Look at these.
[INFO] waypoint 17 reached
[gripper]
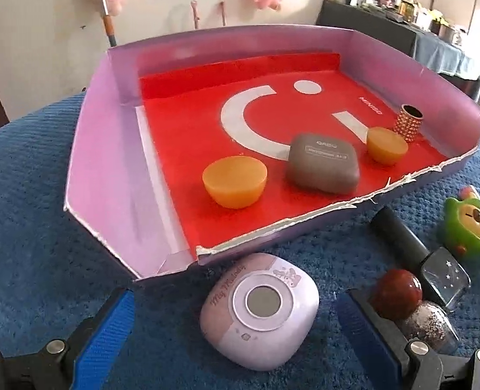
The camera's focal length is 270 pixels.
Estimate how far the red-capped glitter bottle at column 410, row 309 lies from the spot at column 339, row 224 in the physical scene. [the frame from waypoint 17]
approx. 6.9 cm
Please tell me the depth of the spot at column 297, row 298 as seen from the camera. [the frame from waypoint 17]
approx. 10.1 cm
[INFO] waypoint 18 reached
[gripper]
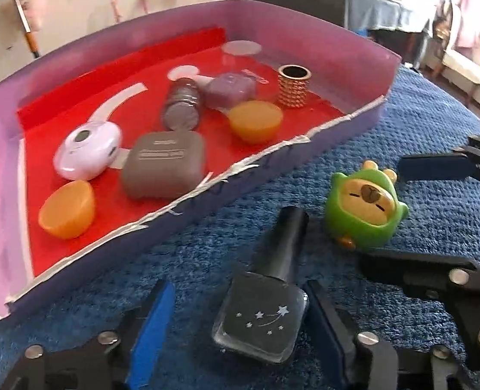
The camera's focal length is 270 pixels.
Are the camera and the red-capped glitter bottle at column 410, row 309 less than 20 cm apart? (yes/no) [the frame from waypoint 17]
yes
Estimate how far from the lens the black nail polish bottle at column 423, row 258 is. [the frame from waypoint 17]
approx. 11.9 cm
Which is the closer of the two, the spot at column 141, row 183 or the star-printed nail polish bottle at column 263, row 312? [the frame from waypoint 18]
the star-printed nail polish bottle at column 263, row 312
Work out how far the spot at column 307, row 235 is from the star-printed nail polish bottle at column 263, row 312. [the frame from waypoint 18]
approx. 5.7 cm
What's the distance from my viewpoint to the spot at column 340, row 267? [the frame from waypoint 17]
approx. 13.5 cm
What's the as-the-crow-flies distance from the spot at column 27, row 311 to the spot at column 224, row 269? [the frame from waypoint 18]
approx. 10.7 cm
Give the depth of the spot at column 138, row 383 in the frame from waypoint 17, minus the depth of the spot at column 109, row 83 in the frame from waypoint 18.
-14.8 cm
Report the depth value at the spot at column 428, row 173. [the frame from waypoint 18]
approx. 14.9 cm
